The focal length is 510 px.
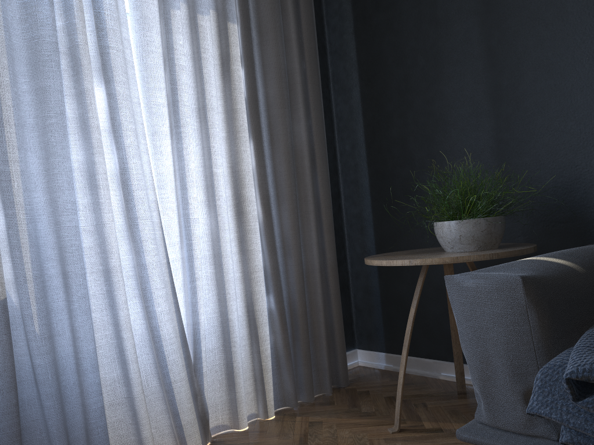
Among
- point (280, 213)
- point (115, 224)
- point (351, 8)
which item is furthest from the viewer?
point (351, 8)

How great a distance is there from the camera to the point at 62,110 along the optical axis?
1559mm

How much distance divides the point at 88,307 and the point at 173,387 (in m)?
0.40

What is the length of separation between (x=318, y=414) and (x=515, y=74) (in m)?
1.54

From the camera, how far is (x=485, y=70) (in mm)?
2094

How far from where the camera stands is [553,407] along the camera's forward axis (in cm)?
102

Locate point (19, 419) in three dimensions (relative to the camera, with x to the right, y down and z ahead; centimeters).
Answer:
(-77, 53, 143)

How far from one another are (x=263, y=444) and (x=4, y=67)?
1449mm

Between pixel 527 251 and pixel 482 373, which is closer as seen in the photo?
pixel 482 373

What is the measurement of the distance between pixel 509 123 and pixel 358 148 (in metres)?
0.78

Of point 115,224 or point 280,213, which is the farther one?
point 280,213

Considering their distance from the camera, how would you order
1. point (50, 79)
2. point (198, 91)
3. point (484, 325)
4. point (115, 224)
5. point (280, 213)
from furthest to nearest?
point (280, 213), point (198, 91), point (115, 224), point (50, 79), point (484, 325)

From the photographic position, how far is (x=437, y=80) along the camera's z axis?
2.26 metres

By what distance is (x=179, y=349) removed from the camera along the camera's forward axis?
5.80 feet

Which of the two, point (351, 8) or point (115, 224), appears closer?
point (115, 224)

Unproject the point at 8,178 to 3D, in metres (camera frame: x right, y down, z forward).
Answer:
(-0.82, -0.15, 1.45)

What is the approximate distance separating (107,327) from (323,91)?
65.2 inches

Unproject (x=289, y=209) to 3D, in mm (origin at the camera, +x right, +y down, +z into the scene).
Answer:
(-33, -90, 2184)

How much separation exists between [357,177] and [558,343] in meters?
1.60

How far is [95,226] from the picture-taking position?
162cm

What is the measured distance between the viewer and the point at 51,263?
156 cm

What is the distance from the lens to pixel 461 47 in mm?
2164

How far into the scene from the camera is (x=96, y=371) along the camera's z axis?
1.57 m
